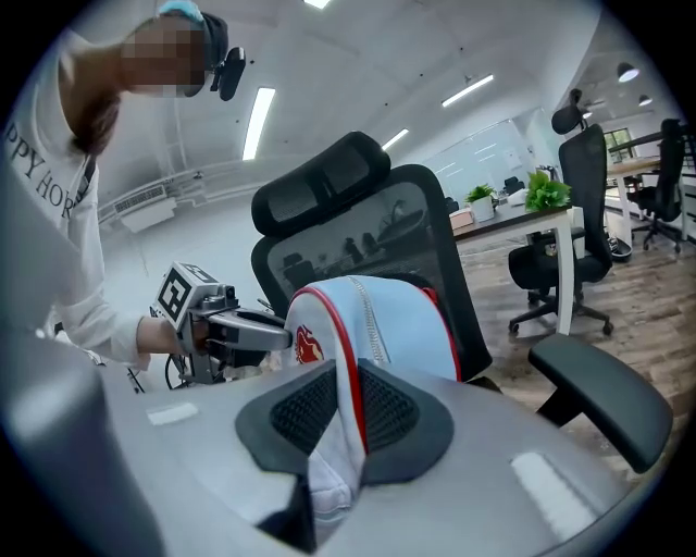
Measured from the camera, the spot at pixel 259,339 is 13.5 centimeters away.
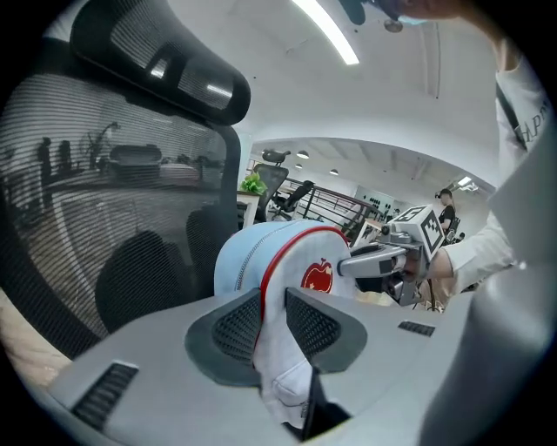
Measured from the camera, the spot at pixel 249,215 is 46.0 centimeters away.
